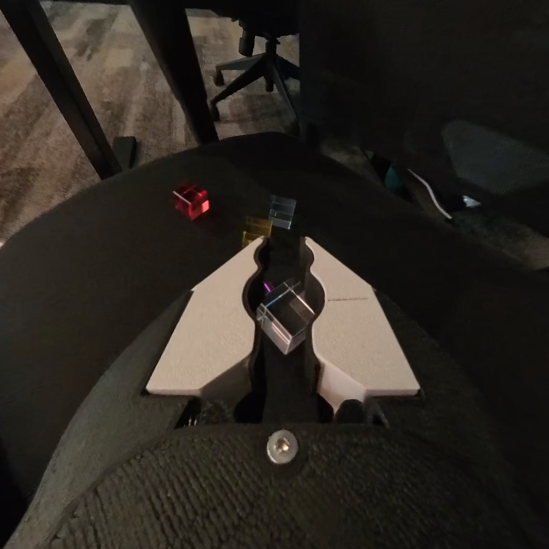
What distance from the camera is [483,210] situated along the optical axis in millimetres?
997

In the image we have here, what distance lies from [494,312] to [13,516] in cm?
39.3

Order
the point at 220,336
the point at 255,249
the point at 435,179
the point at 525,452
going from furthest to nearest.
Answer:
the point at 435,179 > the point at 525,452 > the point at 255,249 > the point at 220,336

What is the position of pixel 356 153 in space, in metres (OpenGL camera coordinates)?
(0.373, 0.548, -1.158)

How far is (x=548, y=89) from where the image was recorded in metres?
0.22

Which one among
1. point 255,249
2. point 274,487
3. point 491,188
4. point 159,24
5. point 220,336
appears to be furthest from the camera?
point 491,188

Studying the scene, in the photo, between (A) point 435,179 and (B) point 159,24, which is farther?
(A) point 435,179

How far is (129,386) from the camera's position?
6.8 cm

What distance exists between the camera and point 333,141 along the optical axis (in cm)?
120.4

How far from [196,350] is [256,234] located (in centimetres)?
20.7

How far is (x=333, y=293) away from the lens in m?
0.09

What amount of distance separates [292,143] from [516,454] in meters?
0.41

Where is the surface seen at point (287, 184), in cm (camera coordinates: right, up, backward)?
(1.7, 11.6, -33.1)

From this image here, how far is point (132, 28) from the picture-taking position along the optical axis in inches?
73.12

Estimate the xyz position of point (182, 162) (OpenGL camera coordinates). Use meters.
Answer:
(-0.110, 0.135, -0.317)

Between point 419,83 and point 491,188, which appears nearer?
point 419,83

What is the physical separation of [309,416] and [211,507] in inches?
6.54

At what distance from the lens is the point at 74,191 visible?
943mm

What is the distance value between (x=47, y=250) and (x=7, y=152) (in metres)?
1.22

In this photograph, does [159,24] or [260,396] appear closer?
[260,396]

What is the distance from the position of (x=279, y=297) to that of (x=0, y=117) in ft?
5.49

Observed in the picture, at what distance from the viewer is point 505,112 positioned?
25.1cm

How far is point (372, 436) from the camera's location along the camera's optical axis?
52 millimetres
